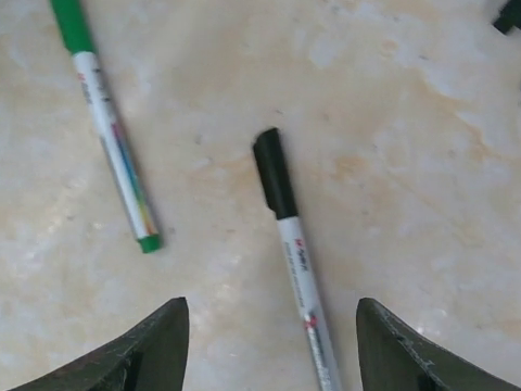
Prompt: How far must you still advance to be level with the marker at (267,147)?
A. 0.09 m B. 0.19 m
Response: A

